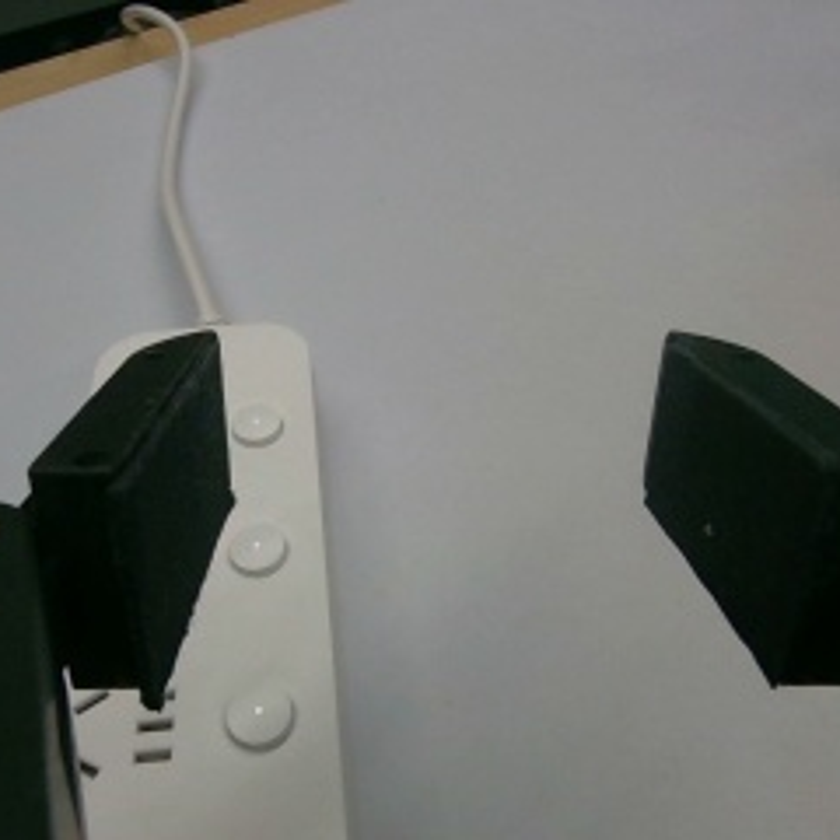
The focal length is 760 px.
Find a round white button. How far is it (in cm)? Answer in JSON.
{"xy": [260, 712], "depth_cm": 16.5}
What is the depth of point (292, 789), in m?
0.156
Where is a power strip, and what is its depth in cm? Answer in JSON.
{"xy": [222, 768], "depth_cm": 15.8}
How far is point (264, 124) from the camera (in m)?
0.416
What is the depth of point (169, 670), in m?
0.087
